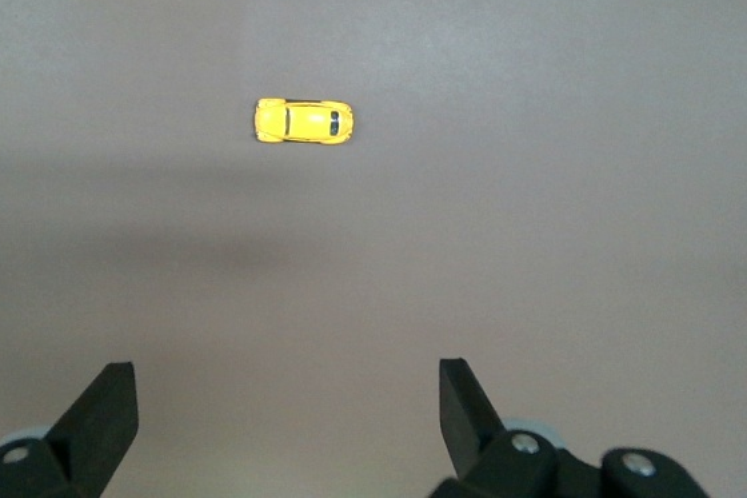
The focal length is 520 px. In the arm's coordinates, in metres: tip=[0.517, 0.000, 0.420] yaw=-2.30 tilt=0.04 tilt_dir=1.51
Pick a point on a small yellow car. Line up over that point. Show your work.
Small yellow car: pixel (303, 119)
Where the gripper would land: (321, 180)
Error right in the picture ≈ -0.018 m
Error up in the picture ≈ 0.070 m
Picture right, in the arm's axes = (cos(yaw), sin(yaw)) = (cos(-2.30), sin(-2.30)) = (-0.666, -0.746)
Picture up, in the arm's axes = (-sin(yaw), cos(yaw)) = (0.746, -0.666)
Move = error right × picture right + error up × picture up = -0.018 × (-0.666, -0.746) + 0.070 × (0.746, -0.666) = (0.064, -0.033) m
Goal = tip + move = (0.517, 0.000) + (0.064, -0.033) = (0.581, -0.033) m
Length of the move = √(0.064² + (-0.033)²) = 0.072 m
Lined up to begin with (within 0.02 m)? 0.072 ≥ 0.02, so no
